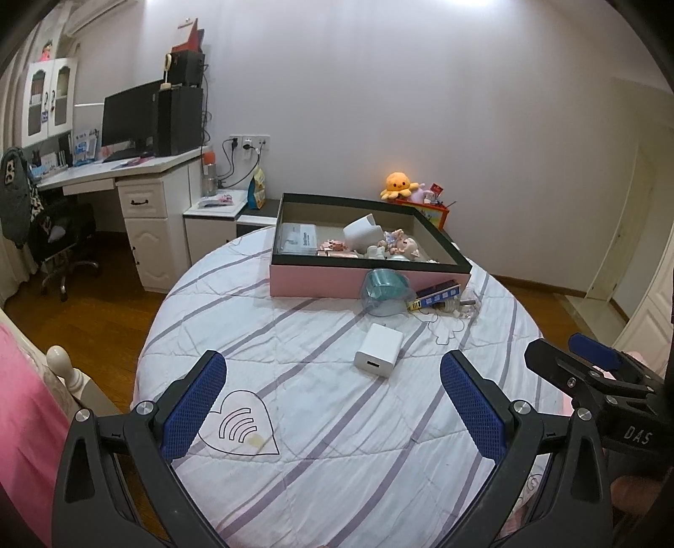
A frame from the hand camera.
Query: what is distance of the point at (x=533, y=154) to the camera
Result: Roughly 125.7 cm.
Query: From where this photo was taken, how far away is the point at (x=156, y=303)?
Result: Around 119.0 cm.
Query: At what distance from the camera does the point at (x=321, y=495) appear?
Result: Close to 13.9 cm.
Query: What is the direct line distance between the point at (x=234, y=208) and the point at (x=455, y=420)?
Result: My estimate is 128.3 cm.
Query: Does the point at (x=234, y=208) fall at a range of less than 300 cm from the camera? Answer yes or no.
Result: yes
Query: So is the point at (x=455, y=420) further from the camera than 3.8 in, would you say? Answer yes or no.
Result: yes
